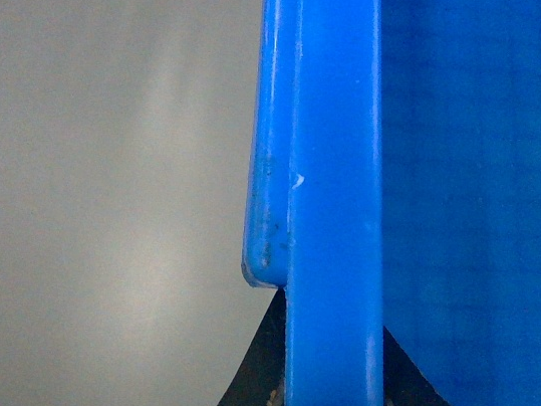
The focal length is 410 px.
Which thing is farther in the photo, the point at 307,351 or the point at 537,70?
the point at 537,70

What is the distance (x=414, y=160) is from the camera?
9.58 inches

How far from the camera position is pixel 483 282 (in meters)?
0.220

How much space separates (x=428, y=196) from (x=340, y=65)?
0.606 feet

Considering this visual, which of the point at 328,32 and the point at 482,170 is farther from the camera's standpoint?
the point at 482,170

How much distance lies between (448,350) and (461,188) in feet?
0.297

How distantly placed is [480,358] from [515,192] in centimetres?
9.8

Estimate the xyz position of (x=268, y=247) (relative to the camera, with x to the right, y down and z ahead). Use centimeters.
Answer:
(0.0, 0.8, 7.3)

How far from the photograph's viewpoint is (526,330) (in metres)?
0.214

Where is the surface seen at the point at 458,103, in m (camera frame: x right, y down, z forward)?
(0.112, -0.060, 0.239)

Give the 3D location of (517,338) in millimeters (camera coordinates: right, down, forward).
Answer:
(133, 73, 212)

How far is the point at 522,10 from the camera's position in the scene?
25.9 cm

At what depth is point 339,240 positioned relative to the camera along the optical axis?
0.066 metres

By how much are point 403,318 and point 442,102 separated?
0.428 ft

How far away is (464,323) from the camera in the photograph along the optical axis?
0.214m

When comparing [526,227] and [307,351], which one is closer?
[307,351]

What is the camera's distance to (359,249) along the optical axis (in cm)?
6.5

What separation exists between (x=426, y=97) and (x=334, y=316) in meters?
0.221

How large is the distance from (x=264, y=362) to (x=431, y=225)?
18.7cm

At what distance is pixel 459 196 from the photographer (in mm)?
230

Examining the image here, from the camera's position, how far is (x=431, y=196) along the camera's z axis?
23.6 centimetres
